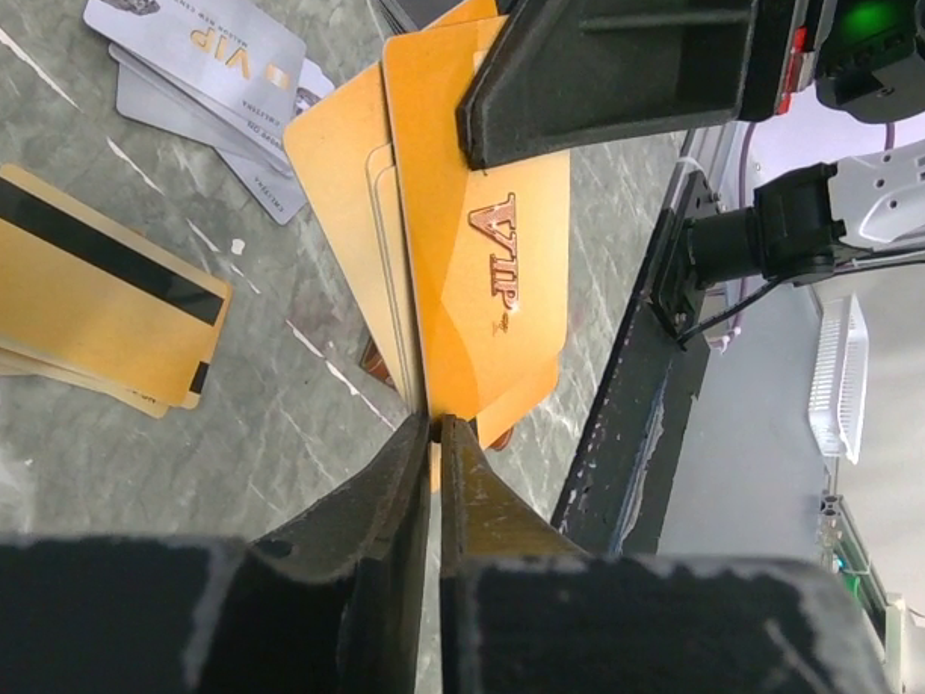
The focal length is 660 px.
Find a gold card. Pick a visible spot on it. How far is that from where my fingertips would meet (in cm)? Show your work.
Where the fingertips would meet: pixel (437, 430), depth ≈ 14.9 cm
Gold card: pixel (53, 280), depth ≈ 21.9 cm
Forward = object depth − fingertip depth = 21.9 − 14.9 = 7.0 cm
Right of the fingertips ≈ -13.3 cm
Down from the fingertips ≈ -4.2 cm
Total distance = √(forward² + right² + down²) = √(7.0² + (-13.3)² + (-4.2)²) = 15.6 cm
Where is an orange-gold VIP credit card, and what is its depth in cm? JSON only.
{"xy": [485, 216], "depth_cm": 13.8}
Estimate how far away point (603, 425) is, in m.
0.48
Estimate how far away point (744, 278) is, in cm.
64.8
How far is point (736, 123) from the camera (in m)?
0.78
